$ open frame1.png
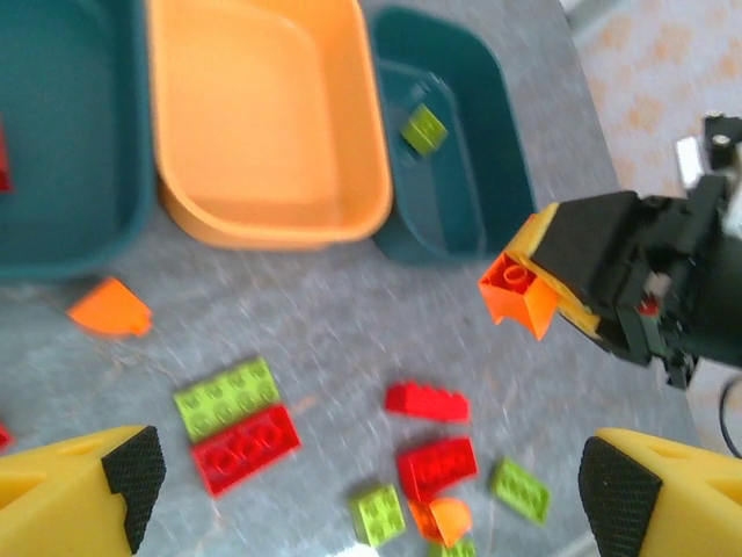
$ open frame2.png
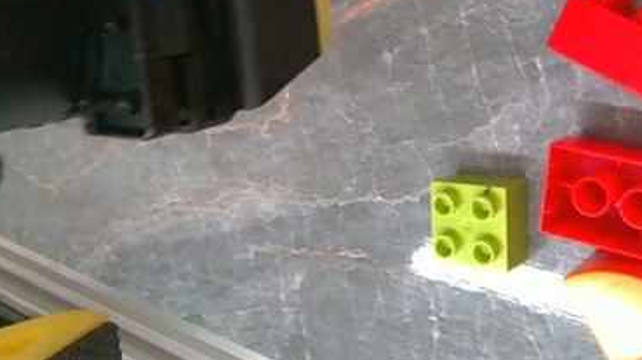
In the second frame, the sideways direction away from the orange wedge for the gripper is left.
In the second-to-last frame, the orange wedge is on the left.
